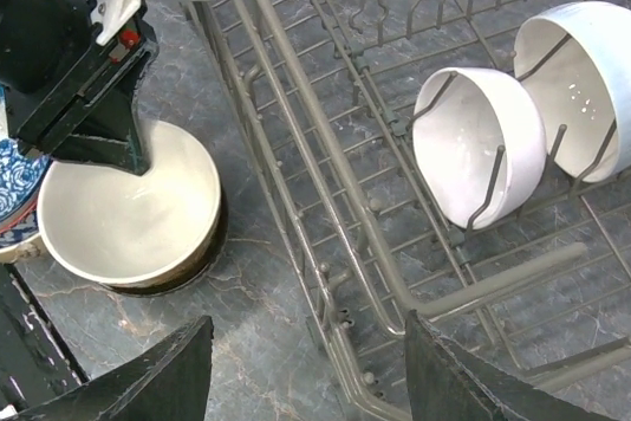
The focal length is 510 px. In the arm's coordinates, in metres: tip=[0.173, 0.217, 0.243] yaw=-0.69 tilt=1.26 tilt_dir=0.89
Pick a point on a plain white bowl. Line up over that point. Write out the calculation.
Plain white bowl: pixel (480, 118)
Spot straight below the gripper: (316, 410)
Gap right in the image ~ 0.114 m
Gap up in the image ~ 0.186 m
Image right, in the arm's axes = (cos(yaw), sin(yaw)) = (cos(-0.69), sin(-0.69)) = (0.771, -0.637)
Image up, in the arm's axes = (-sin(yaw), cos(yaw)) = (0.637, 0.771)
Move = gap right * image right + gap up * image up = 0.114 * (0.771, -0.637) + 0.186 * (0.637, 0.771) = (0.206, 0.071) m
Goal = tip + move = (0.173, 0.217) + (0.206, 0.071) = (0.379, 0.288) m
Distance to move = sqrt(0.206**2 + 0.071**2) = 0.218 m
Lined up to begin with (within 0.02 m)? 0.218 >= 0.02, so no
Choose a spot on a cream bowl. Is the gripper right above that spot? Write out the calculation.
Cream bowl: pixel (129, 225)
Spot straight below the gripper: (316, 410)
Gap right in the image ~ -0.134 m
Gap up in the image ~ 0.123 m
Image right, in the arm's axes = (cos(yaw), sin(yaw)) = (cos(-0.69), sin(-0.69)) = (0.771, -0.637)
Image up, in the arm's axes = (-sin(yaw), cos(yaw)) = (0.637, 0.771)
Move = gap right * image right + gap up * image up = -0.134 * (0.771, -0.637) + 0.123 * (0.637, 0.771) = (-0.025, 0.180) m
Goal = tip + move = (0.173, 0.217) + (-0.025, 0.180) = (0.148, 0.397) m
Distance to move = sqrt((-0.025)**2 + 0.180**2) = 0.182 m
Lined up (within 0.02 m)? 0.182 >= 0.02, so no
